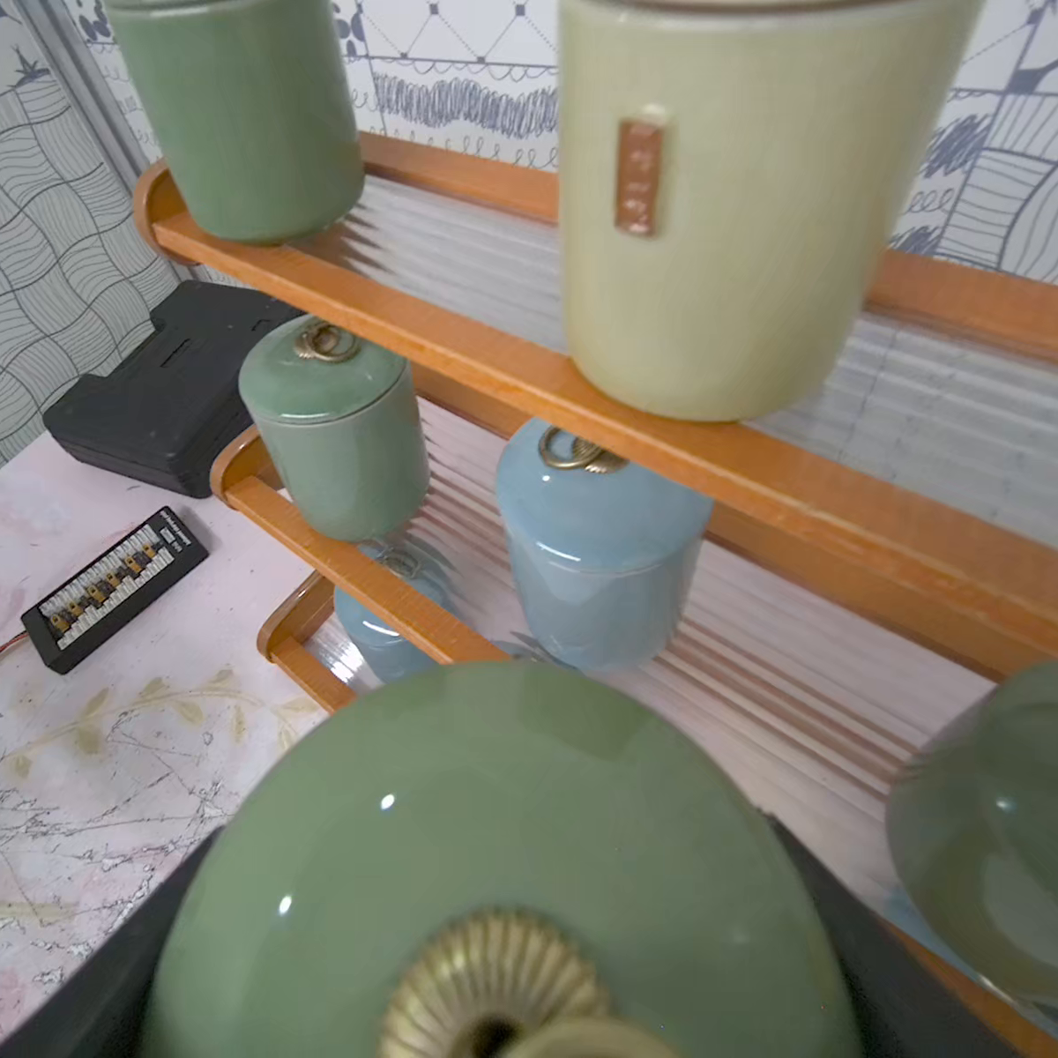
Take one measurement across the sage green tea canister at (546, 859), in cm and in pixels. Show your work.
Actual size ≈ 6.8 cm
Edge pixels: (205, 859), (790, 859)
Size in the image = 790 - 205 = 585 px
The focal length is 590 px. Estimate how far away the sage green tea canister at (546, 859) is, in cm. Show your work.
Distance from the camera = focal length × actual size / size in the image = 590 × 6.8 / 585 = 6.9 cm
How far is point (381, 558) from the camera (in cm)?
32.1
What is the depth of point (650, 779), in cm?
6.7
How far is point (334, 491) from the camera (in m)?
0.291
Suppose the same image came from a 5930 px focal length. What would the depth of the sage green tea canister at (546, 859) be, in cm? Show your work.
Distance from the camera = focal length × actual size / size in the image = 5930 × 6.8 / 585 = 68.9 cm
